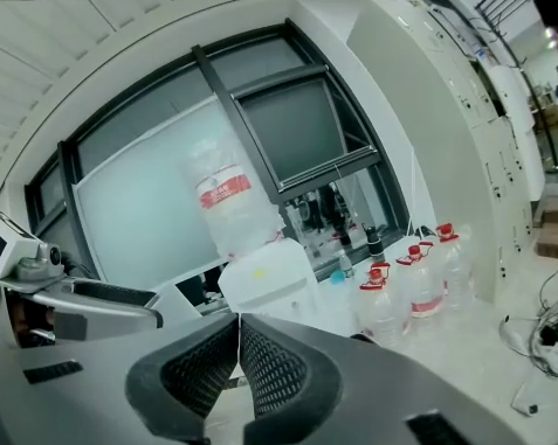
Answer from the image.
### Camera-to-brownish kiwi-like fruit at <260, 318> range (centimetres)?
This image doesn't seem to have a brownish kiwi-like fruit in it.

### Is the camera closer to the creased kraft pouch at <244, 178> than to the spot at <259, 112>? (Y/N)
I can't tell, because I don't see any creased kraft pouch.

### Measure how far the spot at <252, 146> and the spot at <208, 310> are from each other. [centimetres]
They're about 133.0cm apart.

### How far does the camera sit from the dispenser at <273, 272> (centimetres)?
Roughly 53.6cm.

